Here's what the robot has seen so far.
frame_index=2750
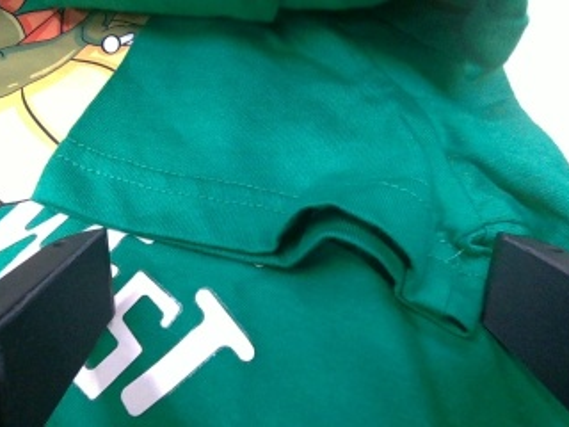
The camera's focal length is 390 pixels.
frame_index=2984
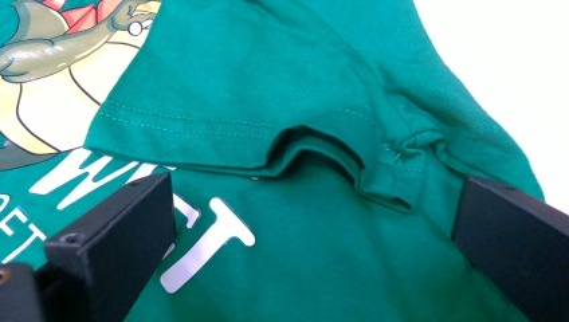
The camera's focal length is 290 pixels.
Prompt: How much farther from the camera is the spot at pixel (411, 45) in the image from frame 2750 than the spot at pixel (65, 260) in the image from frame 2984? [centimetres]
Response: 5.6 cm

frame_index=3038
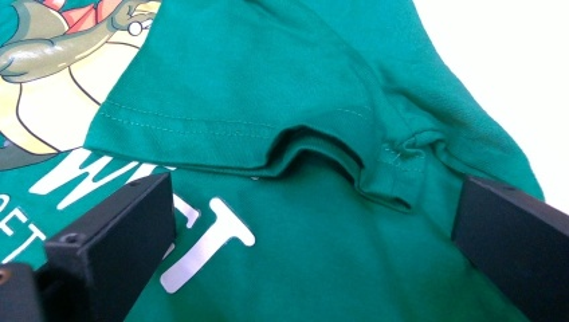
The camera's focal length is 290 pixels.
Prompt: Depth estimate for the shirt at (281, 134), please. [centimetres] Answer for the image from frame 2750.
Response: ~10.0 cm

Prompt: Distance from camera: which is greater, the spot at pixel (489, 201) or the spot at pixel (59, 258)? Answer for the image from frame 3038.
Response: the spot at pixel (489, 201)

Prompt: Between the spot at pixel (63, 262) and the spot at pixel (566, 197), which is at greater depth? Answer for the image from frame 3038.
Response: the spot at pixel (566, 197)

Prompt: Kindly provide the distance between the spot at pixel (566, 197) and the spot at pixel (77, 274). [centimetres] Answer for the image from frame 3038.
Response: ~18.3 cm

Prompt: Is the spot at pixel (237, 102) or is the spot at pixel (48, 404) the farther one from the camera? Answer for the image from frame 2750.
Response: the spot at pixel (237, 102)

